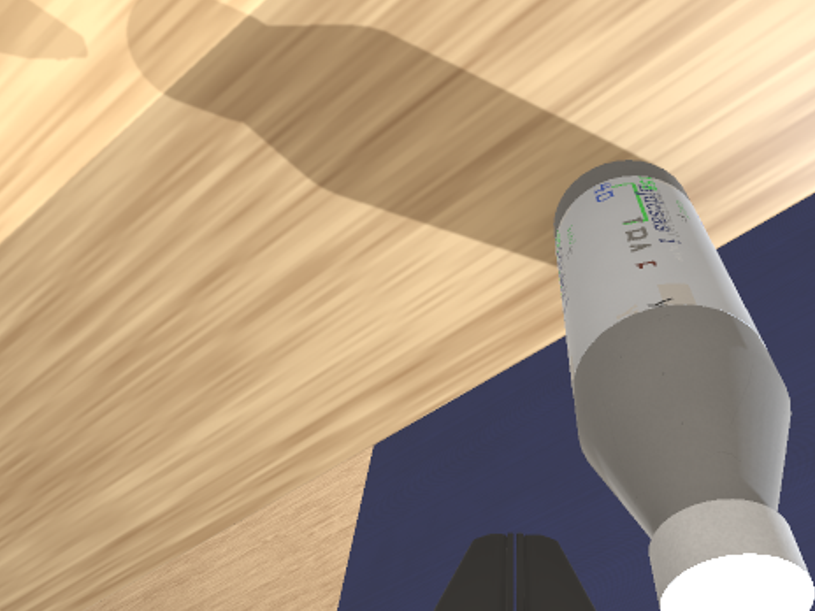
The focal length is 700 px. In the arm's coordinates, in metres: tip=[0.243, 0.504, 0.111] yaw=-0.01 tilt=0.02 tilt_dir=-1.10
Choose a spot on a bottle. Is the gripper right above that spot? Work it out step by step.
Bottle: at (678, 404)
Going straight down, the gripper lands at: (511, 214)
Gap right in the image ≈ 0.038 m
Gap up in the image ≈ 0.015 m, after correcting for the viewing angle (in raw pixels, the point is below the landing spot)
Image right, in the arm's axes = (cos(yaw), sin(yaw)) = (cos(-0.01), sin(-0.01)) = (1.000, -0.010)
Image up, in the arm's axes = (-sin(yaw), cos(yaw)) = (0.010, 1.000)
Move = gap right × image right + gap up × image up = 0.038 × (1.000, -0.010) + 0.015 × (0.010, 1.000) = (0.038, 0.015) m
Goal = tip + move = (0.243, 0.504) + (0.038, 0.015) = (0.281, 0.519) m
Distance to move = √(0.038² + 0.015²) = 0.041 m
Lined up (within 0.02 m)? 0.041 ≥ 0.02, so no
